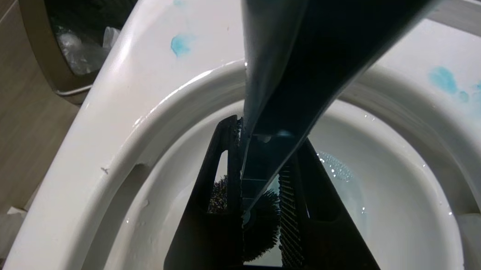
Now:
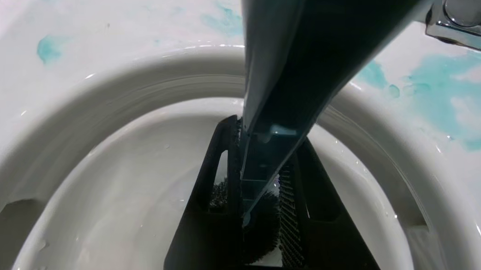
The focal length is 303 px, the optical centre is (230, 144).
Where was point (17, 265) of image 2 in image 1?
[127, 217]
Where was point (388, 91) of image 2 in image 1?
[459, 97]
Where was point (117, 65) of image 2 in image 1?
[233, 61]
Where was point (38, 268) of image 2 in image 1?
[140, 222]
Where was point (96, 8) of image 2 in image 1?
[218, 15]
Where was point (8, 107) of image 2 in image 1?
[147, 88]
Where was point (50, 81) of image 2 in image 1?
[180, 70]
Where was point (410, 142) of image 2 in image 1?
[475, 138]
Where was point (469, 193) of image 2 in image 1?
out of view
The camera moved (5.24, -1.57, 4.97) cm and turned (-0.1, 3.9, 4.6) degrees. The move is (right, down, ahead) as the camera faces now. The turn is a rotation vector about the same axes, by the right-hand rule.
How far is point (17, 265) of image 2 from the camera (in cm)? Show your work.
Match in image 1: (127, 217)
Lens distortion: small
Without the rotation = (127, 217) rotated by (0.1, -3.9, -4.6) degrees = (110, 227)
Shift in x = 110 - 17 = 93 px
Pixels from centre = 110 - 230 = -120 px
Depth = (focal length · move right - pixels from centre · move ahead) / shift = (303 · 5.24 - (-120) · 4.97) / 93 = (1587.72 - (-596.4)) / 93 = 2184.12 / 93 = 23.5 cm
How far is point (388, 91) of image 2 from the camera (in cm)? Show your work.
Match in image 1: (459, 97)
Lens distortion: small
Without the rotation = (459, 97) rotated by (0.1, -3.9, -4.6) degrees = (424, 82)
Shift in x = 424 - 388 = 36 px
Pixels from centre = 424 - 230 = 194 px
Depth = (focal length · move right - pixels from centre · move ahead) / shift = (303 · 5.24 - 194 · 4.97) / 36 = (1587.72 - 964.18) / 36 = 623.54 / 36 = 17.3 cm
